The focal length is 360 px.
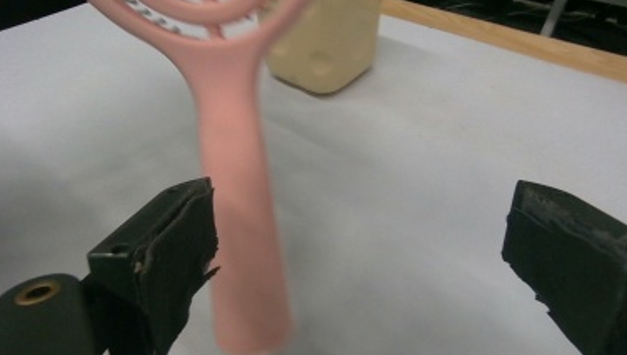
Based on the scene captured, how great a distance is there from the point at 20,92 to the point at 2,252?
0.192m

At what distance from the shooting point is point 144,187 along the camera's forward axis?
0.251 m

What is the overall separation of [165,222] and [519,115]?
0.295m

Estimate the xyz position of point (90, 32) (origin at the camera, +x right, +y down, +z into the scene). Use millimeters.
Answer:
(-254, -166, 419)

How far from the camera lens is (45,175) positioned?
0.864ft

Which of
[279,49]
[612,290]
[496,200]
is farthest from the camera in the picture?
[279,49]

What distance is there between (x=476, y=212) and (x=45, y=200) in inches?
11.14

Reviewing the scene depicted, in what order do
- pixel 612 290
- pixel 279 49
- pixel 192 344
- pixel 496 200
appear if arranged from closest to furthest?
pixel 612 290, pixel 192 344, pixel 496 200, pixel 279 49

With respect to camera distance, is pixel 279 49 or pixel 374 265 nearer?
pixel 374 265

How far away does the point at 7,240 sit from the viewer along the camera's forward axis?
227mm

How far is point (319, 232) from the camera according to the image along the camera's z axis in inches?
8.65

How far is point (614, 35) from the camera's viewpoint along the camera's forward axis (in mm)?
1565

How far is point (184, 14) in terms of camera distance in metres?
0.118

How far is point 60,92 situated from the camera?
1.107 ft

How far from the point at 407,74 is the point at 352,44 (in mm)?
73

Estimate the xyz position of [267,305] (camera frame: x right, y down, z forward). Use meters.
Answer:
(-0.019, 0.053, 0.149)

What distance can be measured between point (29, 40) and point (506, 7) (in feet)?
5.494

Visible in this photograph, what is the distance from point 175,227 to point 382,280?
0.146 metres

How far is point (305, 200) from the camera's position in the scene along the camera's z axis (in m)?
0.237

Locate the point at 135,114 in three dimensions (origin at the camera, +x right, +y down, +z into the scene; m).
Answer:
(-0.149, -0.053, 0.309)

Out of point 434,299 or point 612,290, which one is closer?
point 612,290

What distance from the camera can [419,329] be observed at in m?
0.178
